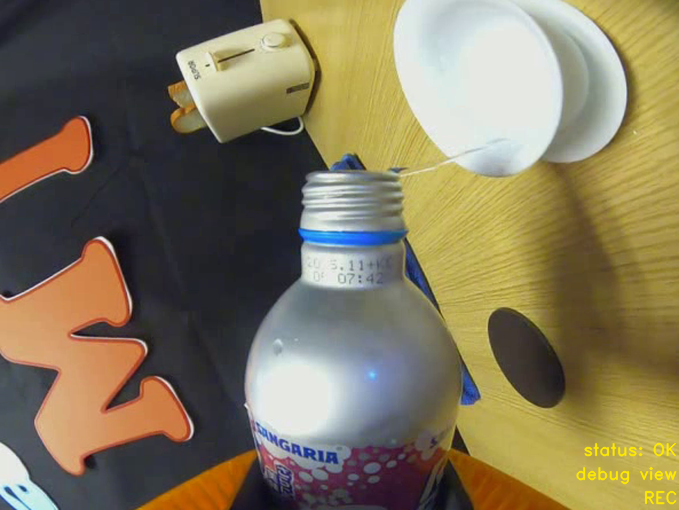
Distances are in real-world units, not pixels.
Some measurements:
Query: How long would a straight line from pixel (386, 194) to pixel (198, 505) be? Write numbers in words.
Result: twelve centimetres
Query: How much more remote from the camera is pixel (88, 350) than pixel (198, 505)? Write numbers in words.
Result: forty centimetres
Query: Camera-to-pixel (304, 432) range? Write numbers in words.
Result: eight centimetres
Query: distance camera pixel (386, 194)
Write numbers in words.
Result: nine centimetres
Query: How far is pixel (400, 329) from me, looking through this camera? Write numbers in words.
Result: nine centimetres
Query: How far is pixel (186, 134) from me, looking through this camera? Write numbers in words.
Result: fifty-two centimetres
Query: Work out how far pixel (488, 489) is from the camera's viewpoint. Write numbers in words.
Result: nine centimetres
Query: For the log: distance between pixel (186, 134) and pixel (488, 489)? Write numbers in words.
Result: sixty centimetres
